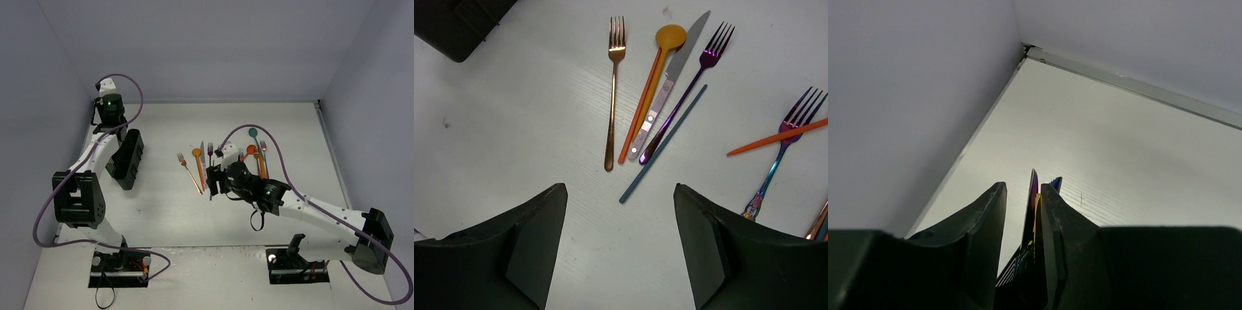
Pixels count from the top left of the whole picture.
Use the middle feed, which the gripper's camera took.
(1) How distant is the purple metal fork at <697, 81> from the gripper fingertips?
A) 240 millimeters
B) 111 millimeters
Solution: A) 240 millimeters
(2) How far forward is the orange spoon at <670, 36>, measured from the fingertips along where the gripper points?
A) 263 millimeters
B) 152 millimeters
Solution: A) 263 millimeters
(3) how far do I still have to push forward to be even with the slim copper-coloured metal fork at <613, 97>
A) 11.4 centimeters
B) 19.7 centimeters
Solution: B) 19.7 centimeters
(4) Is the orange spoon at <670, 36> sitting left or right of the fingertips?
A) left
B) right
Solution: B) right
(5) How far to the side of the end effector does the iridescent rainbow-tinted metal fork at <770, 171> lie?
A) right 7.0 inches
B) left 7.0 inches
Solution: A) right 7.0 inches
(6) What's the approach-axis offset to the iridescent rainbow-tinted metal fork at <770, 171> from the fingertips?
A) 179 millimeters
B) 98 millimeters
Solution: B) 98 millimeters
